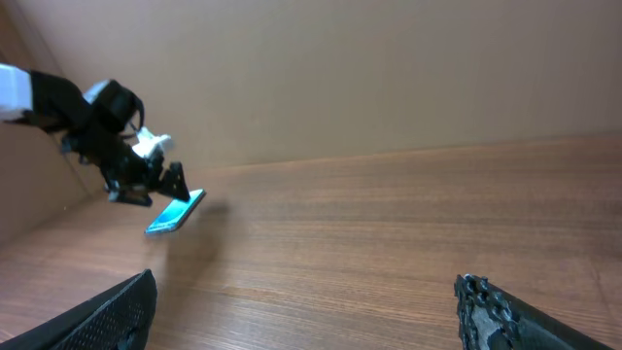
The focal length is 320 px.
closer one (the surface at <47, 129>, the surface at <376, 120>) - the surface at <47, 129>
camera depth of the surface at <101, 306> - 7 centimeters
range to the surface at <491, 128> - 54 centimeters
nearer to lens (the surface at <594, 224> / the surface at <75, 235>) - the surface at <594, 224>
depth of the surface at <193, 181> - 78 centimeters
